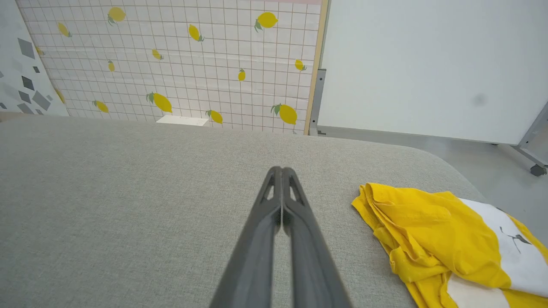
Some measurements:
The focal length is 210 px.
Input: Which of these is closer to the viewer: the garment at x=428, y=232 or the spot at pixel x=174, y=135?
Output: The garment at x=428, y=232.
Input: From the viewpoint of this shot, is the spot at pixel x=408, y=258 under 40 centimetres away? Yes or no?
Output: yes
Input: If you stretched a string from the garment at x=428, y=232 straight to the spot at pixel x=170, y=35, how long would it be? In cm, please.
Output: I'd say 99.4 centimetres.
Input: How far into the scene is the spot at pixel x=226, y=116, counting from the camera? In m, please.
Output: 0.994 metres, roughly.
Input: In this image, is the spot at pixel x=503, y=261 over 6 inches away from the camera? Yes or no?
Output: yes
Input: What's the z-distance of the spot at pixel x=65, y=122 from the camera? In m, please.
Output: Maybe 0.462 metres.
